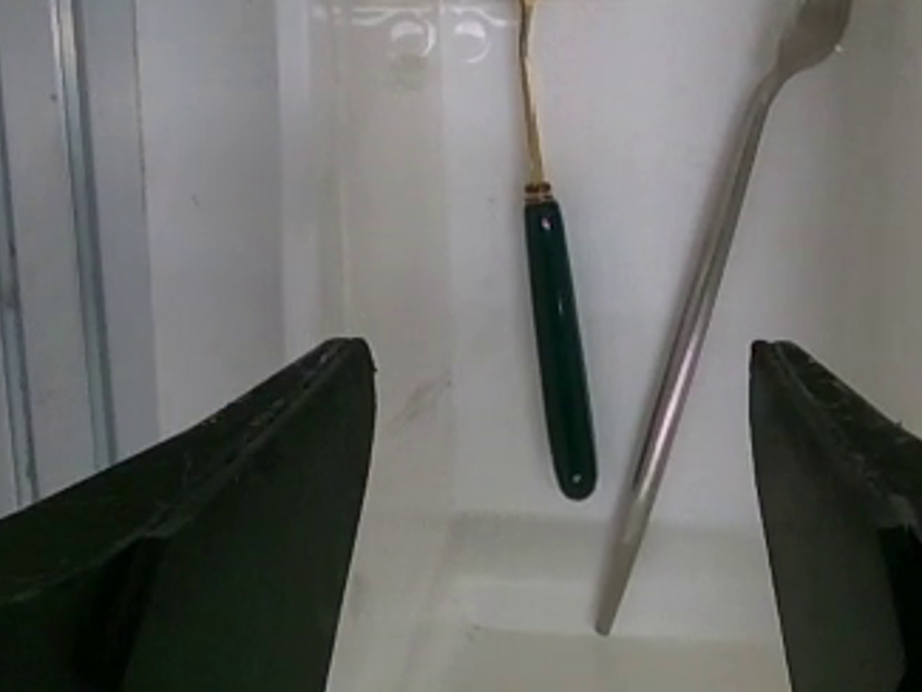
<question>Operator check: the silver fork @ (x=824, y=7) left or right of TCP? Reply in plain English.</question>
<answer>The silver fork @ (x=824, y=7)? right.</answer>
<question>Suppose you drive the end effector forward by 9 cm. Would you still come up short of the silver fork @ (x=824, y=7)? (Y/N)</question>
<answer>Y.</answer>
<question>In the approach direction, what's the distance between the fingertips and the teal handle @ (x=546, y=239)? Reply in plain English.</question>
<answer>10.8 cm or so.</answer>
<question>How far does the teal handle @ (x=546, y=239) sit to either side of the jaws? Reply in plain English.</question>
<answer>Roughly 0.7 cm left for the teal handle @ (x=546, y=239).</answer>
